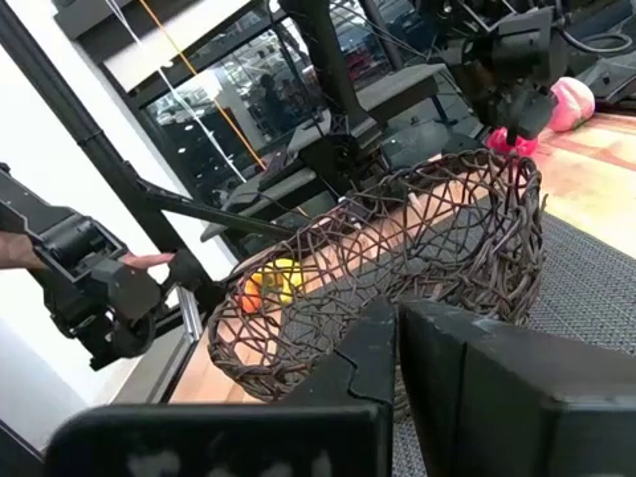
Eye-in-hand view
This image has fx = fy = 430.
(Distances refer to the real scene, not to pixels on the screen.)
straight-line distance the point at [480, 270] to the point at [102, 96]: 12.8 feet
distance the point at [517, 296] to the point at [256, 109]: 12.1 feet
the point at [202, 48] range from camera: 11.8 feet
the point at [53, 129] camera depth: 9.4 feet
estimated depth of the point at [102, 96]: 11.7 feet
